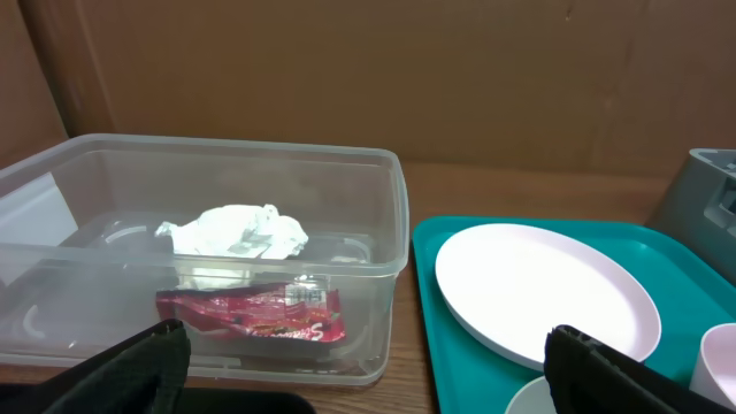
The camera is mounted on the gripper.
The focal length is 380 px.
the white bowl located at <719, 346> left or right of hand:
right
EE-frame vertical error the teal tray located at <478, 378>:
15.9 centimetres down
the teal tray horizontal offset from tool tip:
8.0 centimetres to the right
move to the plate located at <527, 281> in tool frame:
15.3 centimetres to the right, 15.0 centimetres down and 22.2 centimetres forward
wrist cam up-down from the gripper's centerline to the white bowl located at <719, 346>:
12.8 centimetres down
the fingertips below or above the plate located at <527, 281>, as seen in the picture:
below
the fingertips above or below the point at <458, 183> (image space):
below
